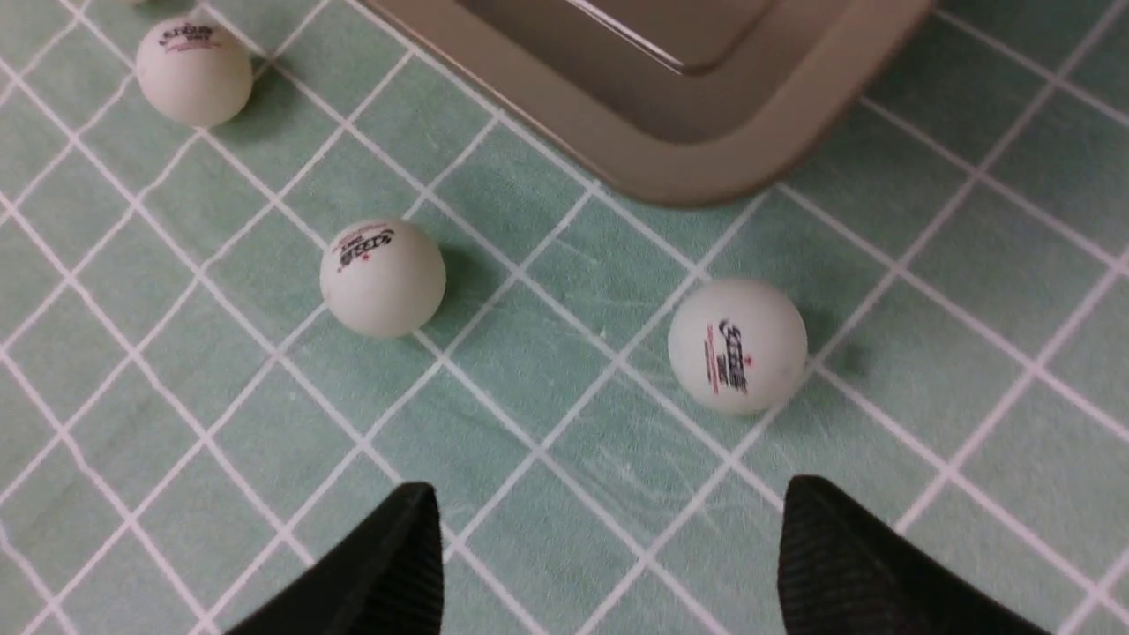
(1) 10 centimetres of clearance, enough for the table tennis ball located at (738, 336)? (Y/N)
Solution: Y
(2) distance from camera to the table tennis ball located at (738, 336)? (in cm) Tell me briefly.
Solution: About 21.8 centimetres.
